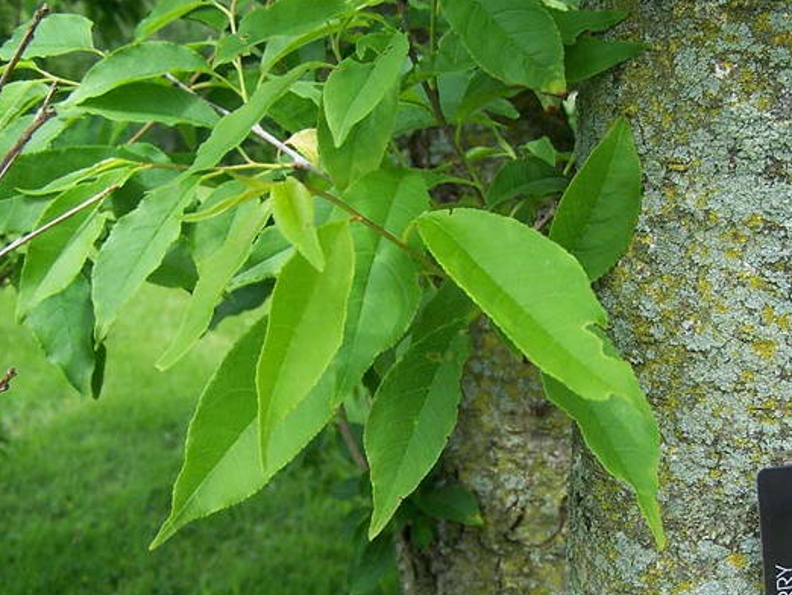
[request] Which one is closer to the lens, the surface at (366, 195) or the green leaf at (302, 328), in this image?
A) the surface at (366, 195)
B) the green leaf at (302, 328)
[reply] B
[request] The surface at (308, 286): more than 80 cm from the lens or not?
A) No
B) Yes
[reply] A
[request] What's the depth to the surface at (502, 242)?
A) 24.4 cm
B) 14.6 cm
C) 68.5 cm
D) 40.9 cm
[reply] D
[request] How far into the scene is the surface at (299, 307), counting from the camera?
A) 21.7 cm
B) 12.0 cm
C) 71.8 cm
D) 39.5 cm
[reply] D
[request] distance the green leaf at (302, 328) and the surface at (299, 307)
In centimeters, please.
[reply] 0.5 cm.
